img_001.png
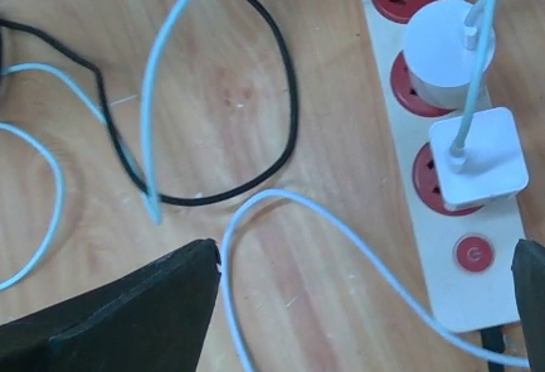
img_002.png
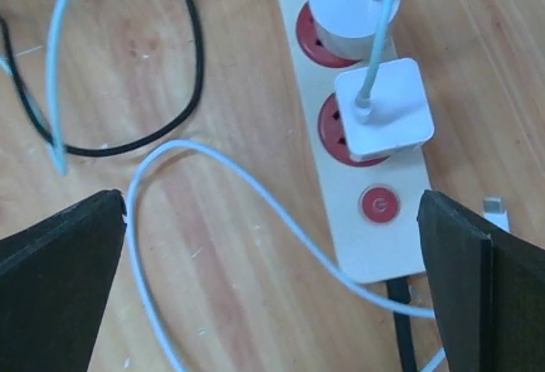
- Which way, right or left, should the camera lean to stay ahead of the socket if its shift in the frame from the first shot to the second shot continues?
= left
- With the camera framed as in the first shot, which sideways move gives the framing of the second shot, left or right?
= right
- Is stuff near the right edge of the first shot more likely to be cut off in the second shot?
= no
